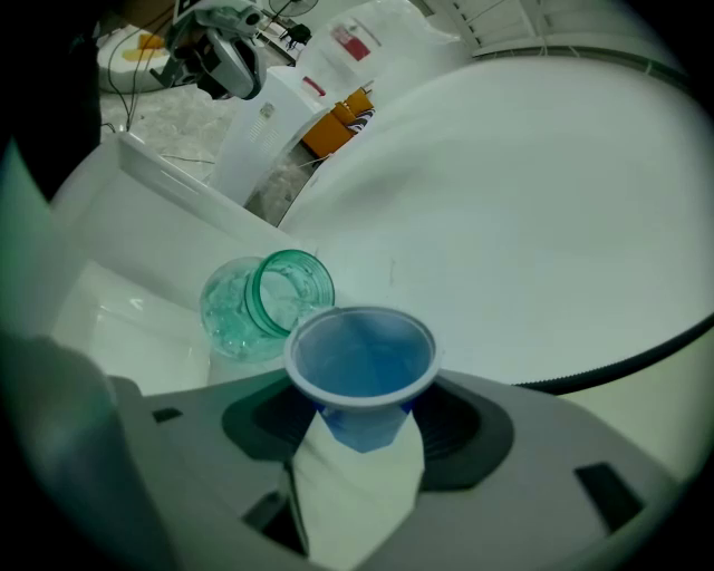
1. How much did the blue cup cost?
I can't tell its price from the photo.
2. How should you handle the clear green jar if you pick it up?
Gently, with a secure grip
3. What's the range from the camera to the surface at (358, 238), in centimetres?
31.3 centimetres
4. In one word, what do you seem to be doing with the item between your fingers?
Holding
